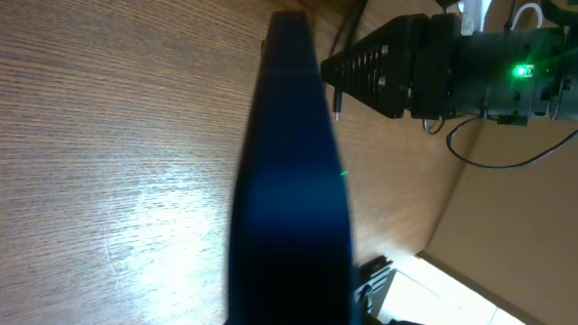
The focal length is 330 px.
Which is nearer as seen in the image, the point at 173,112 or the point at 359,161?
the point at 173,112

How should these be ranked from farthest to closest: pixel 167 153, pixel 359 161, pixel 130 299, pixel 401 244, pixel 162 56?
pixel 401 244, pixel 359 161, pixel 130 299, pixel 167 153, pixel 162 56

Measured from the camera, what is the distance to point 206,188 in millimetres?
248

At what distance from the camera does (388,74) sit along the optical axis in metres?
0.231

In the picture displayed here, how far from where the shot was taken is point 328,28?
0.276m

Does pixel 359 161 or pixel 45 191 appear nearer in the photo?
pixel 45 191

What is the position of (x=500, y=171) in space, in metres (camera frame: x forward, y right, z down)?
(0.797, 0.515, 0.022)

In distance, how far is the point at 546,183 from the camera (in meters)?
0.733

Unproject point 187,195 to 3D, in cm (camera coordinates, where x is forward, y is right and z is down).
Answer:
(23.7, -7.2, 2.3)

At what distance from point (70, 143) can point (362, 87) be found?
0.192 meters

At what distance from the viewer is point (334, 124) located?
340 millimetres

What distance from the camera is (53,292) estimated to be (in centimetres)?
19.4

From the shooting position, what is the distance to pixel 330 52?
0.289 meters

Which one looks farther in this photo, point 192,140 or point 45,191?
point 192,140

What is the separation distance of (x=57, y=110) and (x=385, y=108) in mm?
196

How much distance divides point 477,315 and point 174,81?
204.6cm

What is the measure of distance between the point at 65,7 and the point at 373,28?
0.853 feet

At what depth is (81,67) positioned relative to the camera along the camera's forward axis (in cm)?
16.1

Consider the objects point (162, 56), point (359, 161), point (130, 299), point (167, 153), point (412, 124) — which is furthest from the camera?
point (412, 124)

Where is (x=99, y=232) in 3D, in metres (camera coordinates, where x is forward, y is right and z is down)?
(0.201, -0.114, 0.042)

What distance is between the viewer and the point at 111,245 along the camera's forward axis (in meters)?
0.210

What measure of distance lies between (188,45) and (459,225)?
869 mm

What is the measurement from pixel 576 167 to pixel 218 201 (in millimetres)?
803
